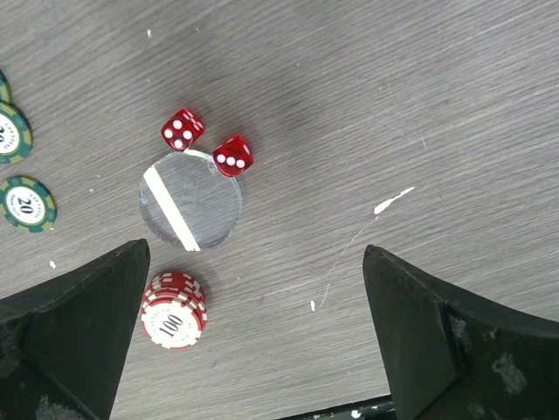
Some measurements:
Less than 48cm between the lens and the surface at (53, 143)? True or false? True.
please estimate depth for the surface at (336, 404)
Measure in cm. Approximately 29.6cm.
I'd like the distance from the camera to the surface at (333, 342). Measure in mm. Approximately 272mm.
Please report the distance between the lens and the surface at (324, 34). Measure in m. Approximately 0.195m.
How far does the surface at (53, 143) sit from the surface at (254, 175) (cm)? Approximately 12.6cm.
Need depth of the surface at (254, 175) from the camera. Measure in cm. Approximately 22.6cm.
